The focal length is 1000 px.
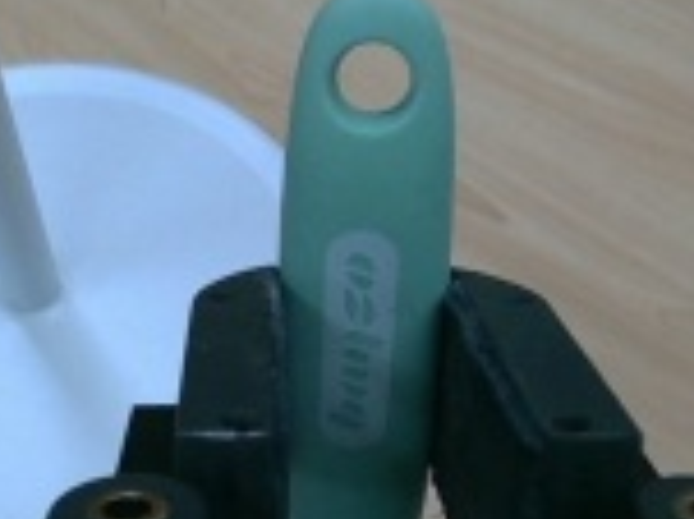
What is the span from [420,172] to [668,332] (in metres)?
0.28

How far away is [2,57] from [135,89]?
6.5 cm

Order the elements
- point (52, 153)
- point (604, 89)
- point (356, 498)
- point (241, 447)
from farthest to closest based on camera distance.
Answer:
1. point (604, 89)
2. point (52, 153)
3. point (356, 498)
4. point (241, 447)

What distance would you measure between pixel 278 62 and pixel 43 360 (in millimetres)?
164

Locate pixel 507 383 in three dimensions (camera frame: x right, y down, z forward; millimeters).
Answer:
(13, 10, 85)

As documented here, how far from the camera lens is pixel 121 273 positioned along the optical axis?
33.5 centimetres

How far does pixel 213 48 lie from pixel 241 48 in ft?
0.04

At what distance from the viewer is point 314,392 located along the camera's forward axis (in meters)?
0.10

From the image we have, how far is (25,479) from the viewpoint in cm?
29.2

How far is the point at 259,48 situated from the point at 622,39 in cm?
15.4

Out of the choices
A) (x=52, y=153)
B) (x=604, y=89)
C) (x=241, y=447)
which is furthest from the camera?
(x=604, y=89)

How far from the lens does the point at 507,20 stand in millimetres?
435

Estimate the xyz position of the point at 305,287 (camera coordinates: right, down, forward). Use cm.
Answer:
(-0.4, 0.3, 9.8)

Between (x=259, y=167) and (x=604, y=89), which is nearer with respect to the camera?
(x=259, y=167)

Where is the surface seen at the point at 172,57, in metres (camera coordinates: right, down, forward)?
(-0.072, -0.083, 0.407)

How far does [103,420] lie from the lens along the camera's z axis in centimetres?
30.5

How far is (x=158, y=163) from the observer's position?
0.36 m

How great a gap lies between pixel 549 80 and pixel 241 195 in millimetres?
143

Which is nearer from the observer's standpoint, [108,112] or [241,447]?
[241,447]

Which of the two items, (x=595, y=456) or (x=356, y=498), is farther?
(x=356, y=498)

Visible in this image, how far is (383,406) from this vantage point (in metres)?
0.11

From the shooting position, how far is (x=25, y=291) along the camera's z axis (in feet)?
1.03

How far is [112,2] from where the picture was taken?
0.42 metres
